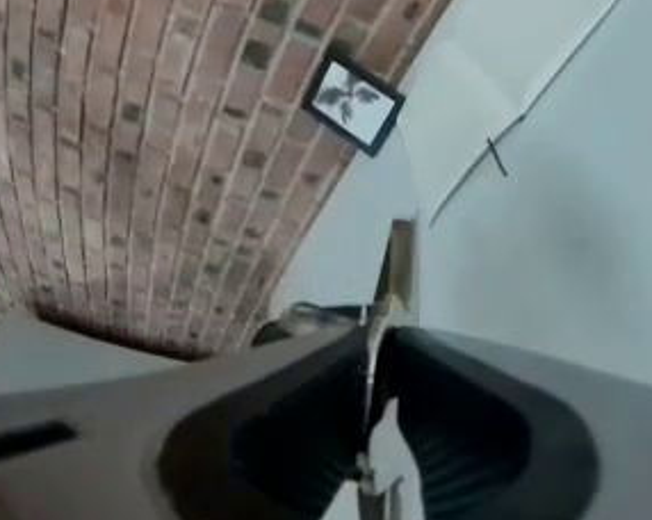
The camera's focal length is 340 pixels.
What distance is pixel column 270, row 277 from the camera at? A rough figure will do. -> Maybe 91 centimeters.
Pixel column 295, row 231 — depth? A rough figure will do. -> Roughly 78 centimeters from the viewpoint.
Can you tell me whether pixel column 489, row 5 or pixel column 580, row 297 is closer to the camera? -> Pixel column 580, row 297.
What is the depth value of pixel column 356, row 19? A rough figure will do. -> Its depth is about 43 centimeters.
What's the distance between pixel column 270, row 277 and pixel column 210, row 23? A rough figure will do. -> Roughly 61 centimeters.
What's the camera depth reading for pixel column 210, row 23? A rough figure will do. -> 43 centimeters or so.
